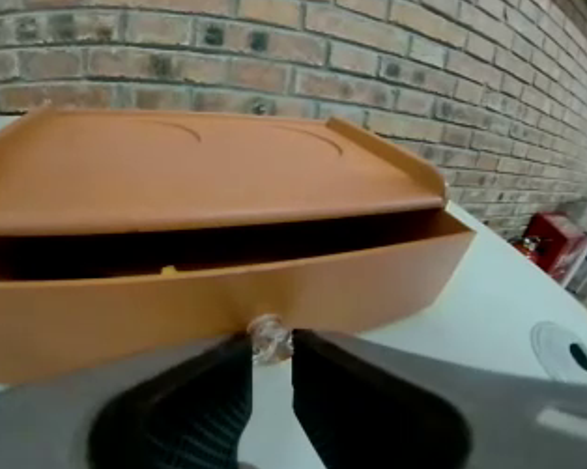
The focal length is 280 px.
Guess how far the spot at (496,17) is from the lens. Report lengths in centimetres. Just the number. 51.0
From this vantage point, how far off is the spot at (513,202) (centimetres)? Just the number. 96.3
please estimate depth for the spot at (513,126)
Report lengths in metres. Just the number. 0.735
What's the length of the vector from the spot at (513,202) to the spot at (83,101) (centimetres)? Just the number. 136.4
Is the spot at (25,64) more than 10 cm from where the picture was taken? yes
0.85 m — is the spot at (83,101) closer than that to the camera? yes
